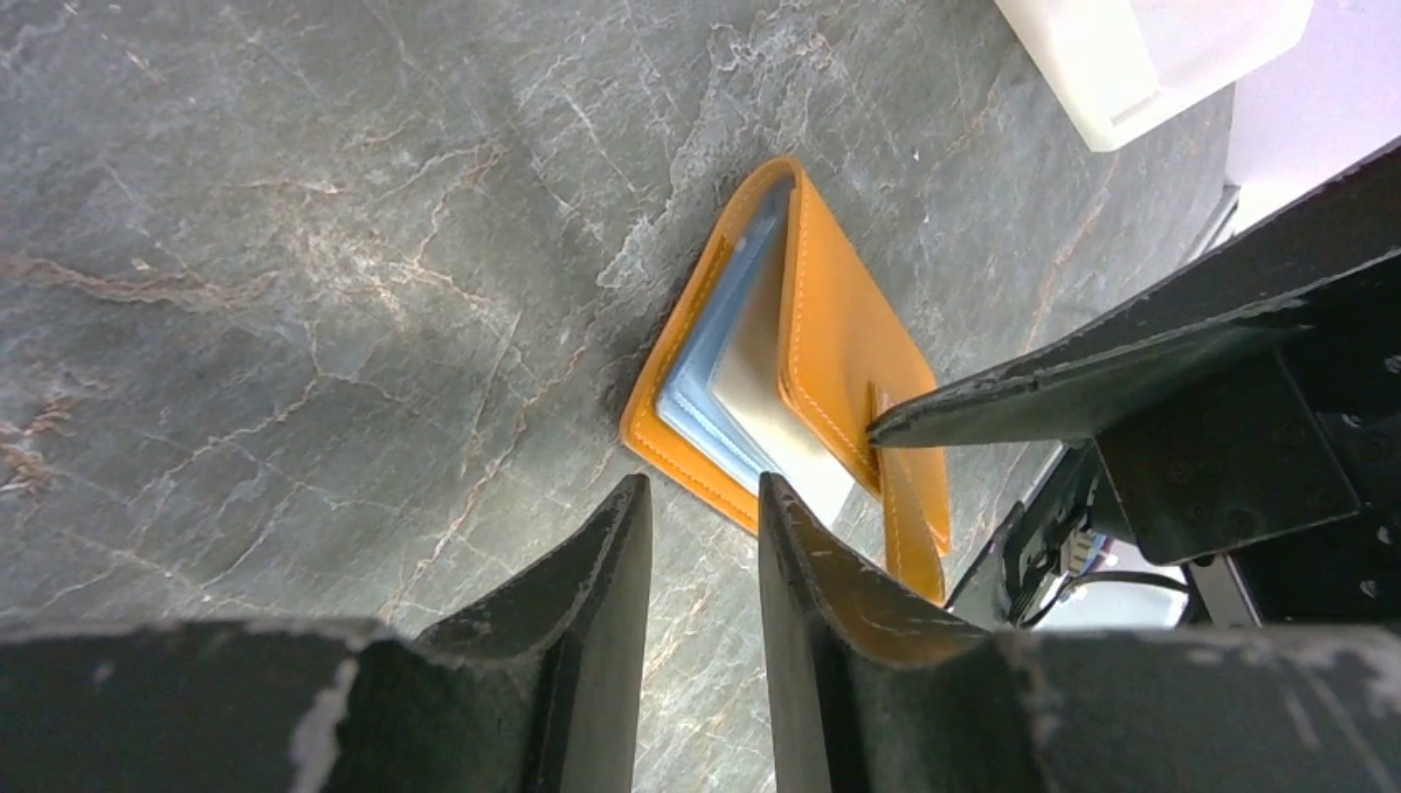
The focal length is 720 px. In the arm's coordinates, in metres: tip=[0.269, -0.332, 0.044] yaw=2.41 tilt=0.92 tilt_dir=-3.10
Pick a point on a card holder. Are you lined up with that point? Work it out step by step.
Card holder: pixel (712, 425)
Spot straight below the gripper: (604, 445)
Gap right in the image: about 0.020 m
Gap up in the image: about 0.005 m
Image right, in the arm's axes = (cos(yaw), sin(yaw)) = (cos(2.41), sin(2.41)) = (-0.744, 0.668)
Image up, in the arm's axes = (-sin(yaw), cos(yaw)) = (-0.668, -0.744)
Move = gap right * image right + gap up * image up = 0.020 * (-0.744, 0.668) + 0.005 * (-0.668, -0.744) = (-0.018, 0.010) m
Goal = tip + move = (0.269, -0.332) + (-0.018, 0.010) = (0.251, -0.322) m
Distance to move = sqrt((-0.018)^2 + 0.010^2) = 0.021 m
Lined up (within 0.02 m)? 0.021 >= 0.02, so no
